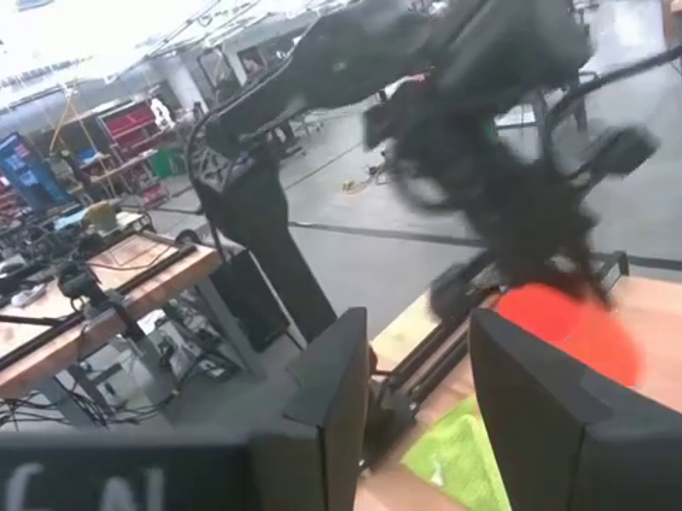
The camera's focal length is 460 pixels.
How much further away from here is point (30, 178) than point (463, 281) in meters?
2.96

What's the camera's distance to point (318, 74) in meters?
0.32

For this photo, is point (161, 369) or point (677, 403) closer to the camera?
point (677, 403)

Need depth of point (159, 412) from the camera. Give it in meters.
2.36

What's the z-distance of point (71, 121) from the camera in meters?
4.50

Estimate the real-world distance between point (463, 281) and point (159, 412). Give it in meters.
2.38

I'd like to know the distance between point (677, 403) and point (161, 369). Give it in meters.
2.80

